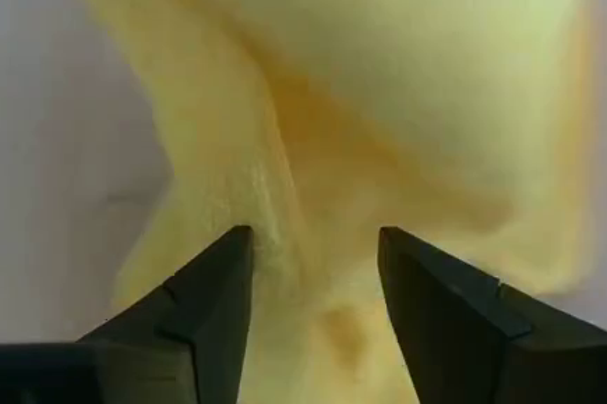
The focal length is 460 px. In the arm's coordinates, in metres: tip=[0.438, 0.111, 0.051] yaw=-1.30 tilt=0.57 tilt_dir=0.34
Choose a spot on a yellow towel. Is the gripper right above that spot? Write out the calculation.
Yellow towel: at (359, 53)
Where the gripper would land: (322, 251)
Error right in the picture ≈ 0.012 m
Error up in the picture ≈ 0.062 m
Picture right, in the arm's axes = (cos(yaw), sin(yaw)) = (cos(-1.30), sin(-1.30)) = (0.267, -0.964)
Picture up, in the arm's axes = (-sin(yaw), cos(yaw)) = (0.964, 0.267)
Move = error right × picture right + error up × picture up = 0.012 × (0.267, -0.964) + 0.062 × (0.964, 0.267) = (0.063, 0.005) m
Goal = tip + move = (0.438, 0.111) + (0.063, 0.005) = (0.501, 0.116) m
Length of the move = √(0.063² + 0.005²) = 0.063 m
Lined up (within 0.02 m)? 0.063 ≥ 0.02, so no
